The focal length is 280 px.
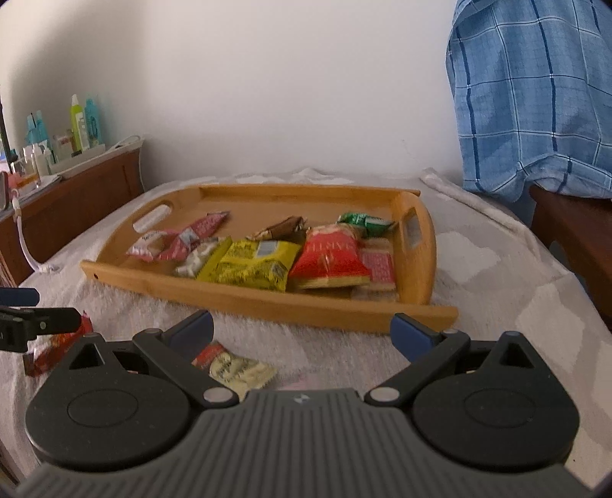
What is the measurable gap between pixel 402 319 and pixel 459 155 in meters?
0.588

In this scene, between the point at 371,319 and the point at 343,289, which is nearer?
the point at 371,319

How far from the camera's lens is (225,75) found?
0.584 meters

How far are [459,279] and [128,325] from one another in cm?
31.3

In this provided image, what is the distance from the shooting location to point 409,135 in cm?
57.1

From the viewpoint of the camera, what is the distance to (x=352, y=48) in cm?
50.1

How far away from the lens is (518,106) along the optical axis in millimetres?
384

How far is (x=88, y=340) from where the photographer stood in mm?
69

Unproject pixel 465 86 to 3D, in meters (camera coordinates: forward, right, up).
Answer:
(0.435, 0.322, 0.314)

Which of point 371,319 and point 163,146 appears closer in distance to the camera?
point 371,319

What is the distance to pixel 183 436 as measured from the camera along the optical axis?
1.67 inches

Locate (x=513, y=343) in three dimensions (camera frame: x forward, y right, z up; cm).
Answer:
(6.9, 6.8, -3.2)

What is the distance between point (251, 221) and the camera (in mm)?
358

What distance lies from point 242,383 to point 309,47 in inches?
24.91

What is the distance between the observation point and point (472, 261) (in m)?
0.266

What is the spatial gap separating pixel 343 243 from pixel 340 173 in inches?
17.61

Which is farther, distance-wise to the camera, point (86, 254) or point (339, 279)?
point (86, 254)

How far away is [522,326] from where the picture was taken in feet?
0.589

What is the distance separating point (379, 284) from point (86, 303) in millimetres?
301

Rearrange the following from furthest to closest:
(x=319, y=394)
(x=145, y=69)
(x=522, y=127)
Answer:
(x=145, y=69), (x=522, y=127), (x=319, y=394)

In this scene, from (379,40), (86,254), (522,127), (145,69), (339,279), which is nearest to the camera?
(339,279)

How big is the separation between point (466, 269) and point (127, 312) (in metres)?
0.339

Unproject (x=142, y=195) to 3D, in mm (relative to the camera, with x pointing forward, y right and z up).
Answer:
(621, -398, 121)
